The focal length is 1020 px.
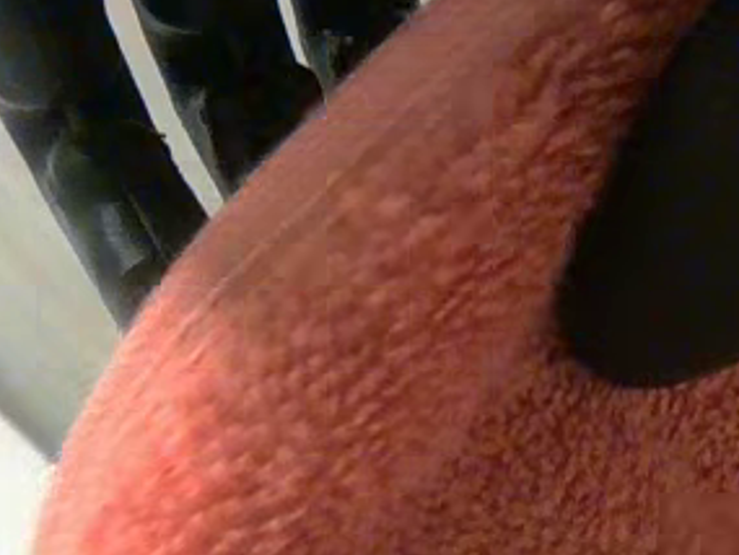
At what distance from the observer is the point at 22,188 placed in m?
0.639

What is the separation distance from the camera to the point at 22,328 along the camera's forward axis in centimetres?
63.0

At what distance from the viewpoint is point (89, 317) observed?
618 millimetres

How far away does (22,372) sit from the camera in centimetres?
62.8
